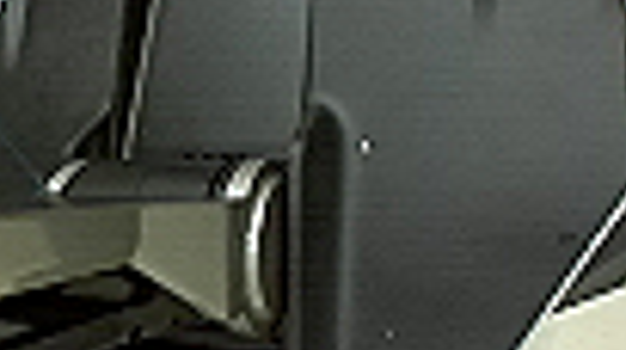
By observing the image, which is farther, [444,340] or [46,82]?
[46,82]

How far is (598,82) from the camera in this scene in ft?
1.28

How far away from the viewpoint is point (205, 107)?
50.5 cm

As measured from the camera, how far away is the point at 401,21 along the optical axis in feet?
1.41

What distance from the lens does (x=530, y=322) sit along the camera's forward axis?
0.38 meters

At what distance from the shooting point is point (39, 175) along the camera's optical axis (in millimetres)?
511

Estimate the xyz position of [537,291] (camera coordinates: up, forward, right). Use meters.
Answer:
(-0.077, 0.378, 0.147)

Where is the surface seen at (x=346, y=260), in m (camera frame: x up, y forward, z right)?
(-0.062, 0.408, 0.024)

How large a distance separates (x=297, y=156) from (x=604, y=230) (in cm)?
20.5

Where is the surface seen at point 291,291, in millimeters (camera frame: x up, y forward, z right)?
(-82, 392, -16)

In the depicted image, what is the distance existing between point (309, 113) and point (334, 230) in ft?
0.29

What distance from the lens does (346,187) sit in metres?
0.42

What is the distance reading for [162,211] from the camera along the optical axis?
293 millimetres

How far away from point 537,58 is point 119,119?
35.9cm

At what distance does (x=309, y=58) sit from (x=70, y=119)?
24.7 centimetres

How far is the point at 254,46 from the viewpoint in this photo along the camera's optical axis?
50.3 centimetres

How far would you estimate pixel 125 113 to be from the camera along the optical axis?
1.693 feet

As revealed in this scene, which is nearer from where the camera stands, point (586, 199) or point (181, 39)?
point (586, 199)

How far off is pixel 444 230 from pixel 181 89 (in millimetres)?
277

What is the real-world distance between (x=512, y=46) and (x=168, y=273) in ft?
0.94

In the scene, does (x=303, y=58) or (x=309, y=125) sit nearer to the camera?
(x=309, y=125)
